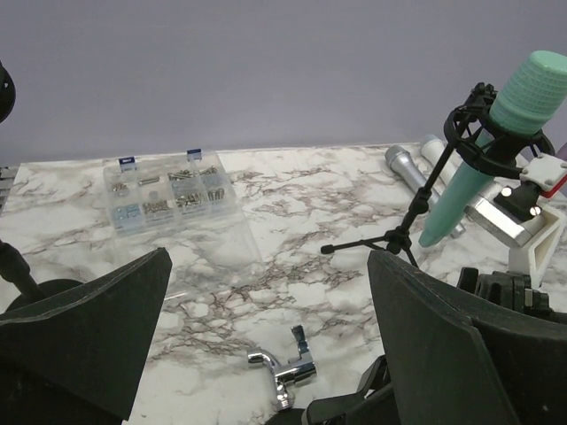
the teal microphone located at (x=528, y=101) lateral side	right
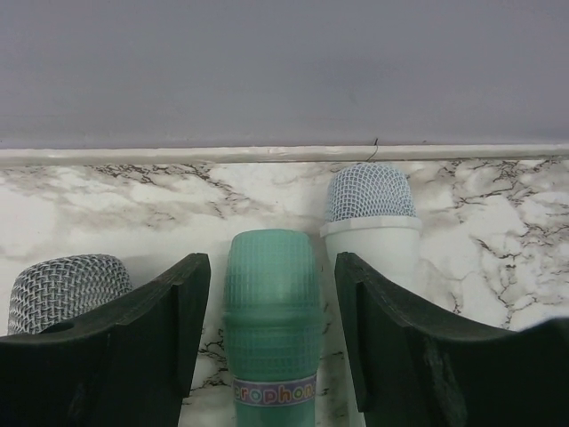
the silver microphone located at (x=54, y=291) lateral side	left
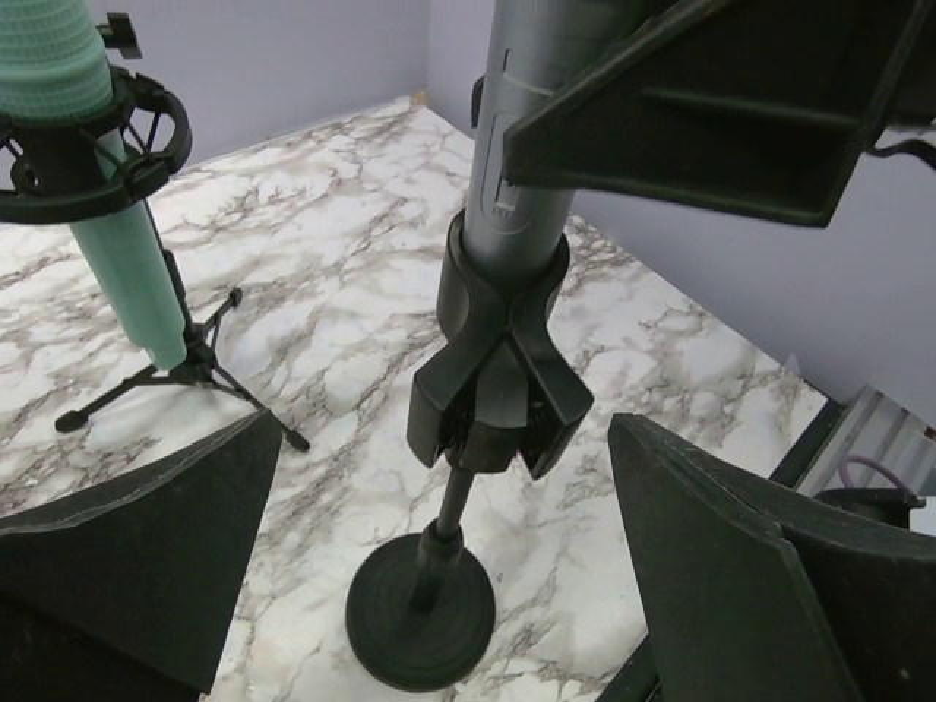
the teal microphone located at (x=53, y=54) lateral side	left
